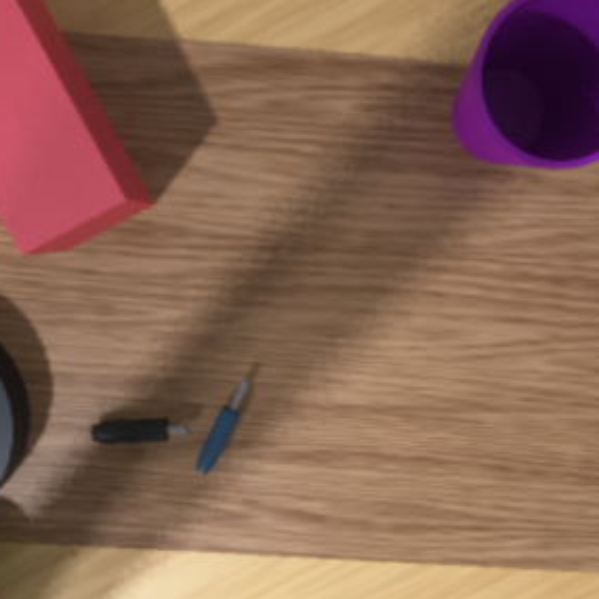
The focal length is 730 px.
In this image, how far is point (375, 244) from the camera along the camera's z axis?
0.38m

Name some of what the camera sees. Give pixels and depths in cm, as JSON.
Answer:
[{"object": "cup", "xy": [553, 80], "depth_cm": 34.8}, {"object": "block", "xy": [17, 106], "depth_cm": 31.2}, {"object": "plug", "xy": [219, 431], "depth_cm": 37.4}]

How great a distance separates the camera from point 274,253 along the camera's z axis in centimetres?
37.6

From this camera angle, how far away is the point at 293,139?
0.37 m

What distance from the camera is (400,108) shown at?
370 mm

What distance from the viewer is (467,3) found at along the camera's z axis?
1.205 ft

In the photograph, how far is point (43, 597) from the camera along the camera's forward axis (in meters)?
0.40
